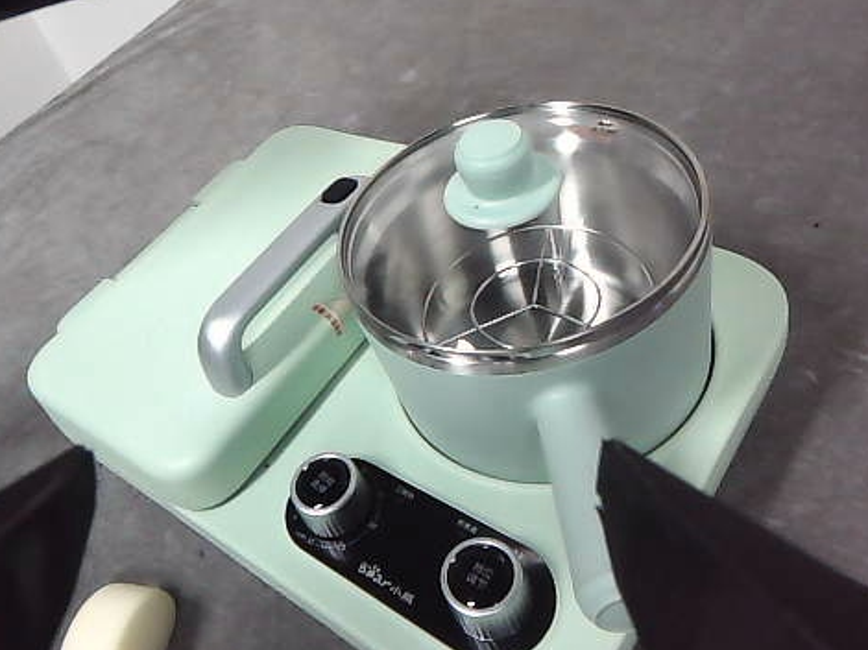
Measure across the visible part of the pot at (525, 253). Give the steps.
Physical size ≈ 20.5 cm
Edges: (328, 190), (690, 413)
Apparent size = √((690 - 328)² + (413 - 190)²) = 425 px
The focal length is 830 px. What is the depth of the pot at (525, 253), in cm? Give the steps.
Depth = focal length × physical size / apparent size = 830 × 20.5 / 425 = 40.0 cm
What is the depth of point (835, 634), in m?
0.073
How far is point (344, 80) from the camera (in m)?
0.784
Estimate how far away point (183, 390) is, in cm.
43.0
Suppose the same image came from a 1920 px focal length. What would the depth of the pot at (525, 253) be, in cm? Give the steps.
Depth = focal length × physical size / apparent size = 1920 × 20.5 / 425 = 92.6 cm
